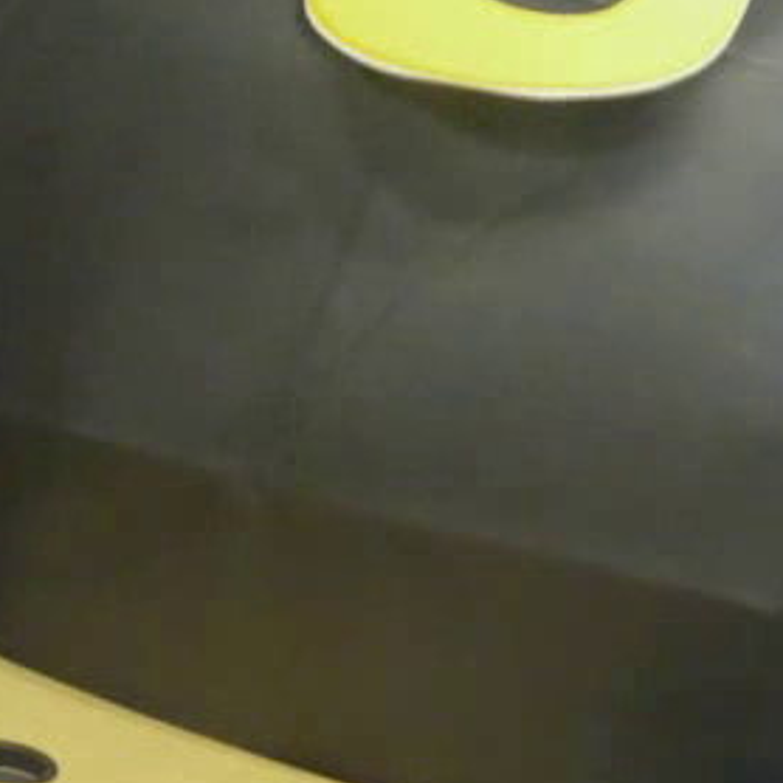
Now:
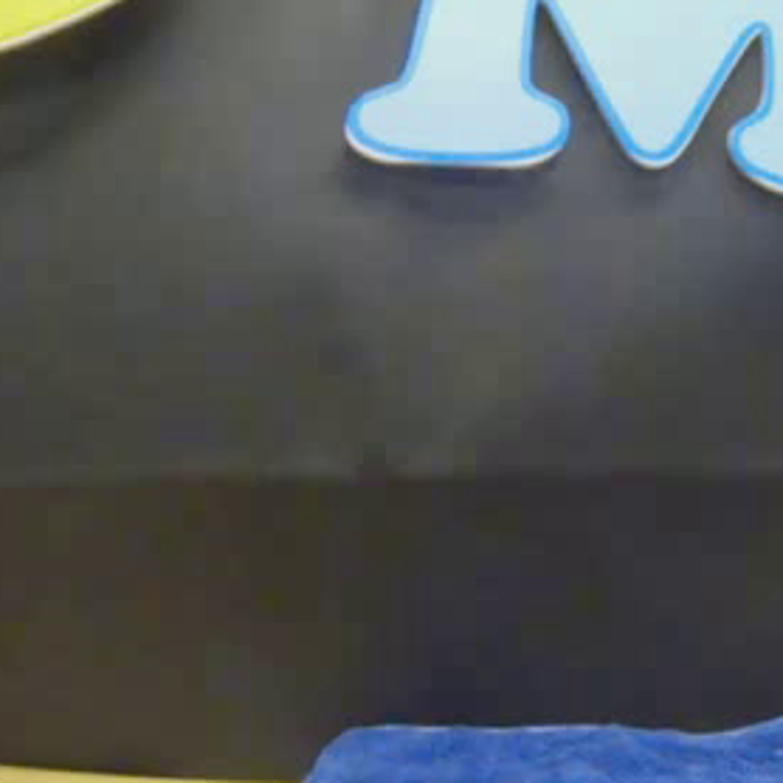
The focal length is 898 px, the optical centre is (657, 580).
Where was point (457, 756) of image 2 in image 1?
out of view
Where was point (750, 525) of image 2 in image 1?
out of view
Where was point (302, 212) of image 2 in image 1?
[777, 358]
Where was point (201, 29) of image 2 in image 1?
[701, 138]
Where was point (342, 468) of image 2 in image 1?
[759, 599]
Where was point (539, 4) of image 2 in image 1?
out of view
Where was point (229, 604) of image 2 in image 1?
[619, 690]
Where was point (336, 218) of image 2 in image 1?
out of view
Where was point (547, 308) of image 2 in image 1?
out of view
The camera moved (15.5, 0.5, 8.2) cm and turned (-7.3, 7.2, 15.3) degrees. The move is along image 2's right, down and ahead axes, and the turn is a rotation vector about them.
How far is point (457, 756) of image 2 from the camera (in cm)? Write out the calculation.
Same point in image 1: out of view, so can't triangulate
Estimated depth ≈ 45.4 cm
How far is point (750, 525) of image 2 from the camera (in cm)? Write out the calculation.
Same point in image 1: out of view, so can't triangulate
Estimated depth ≈ 52.2 cm
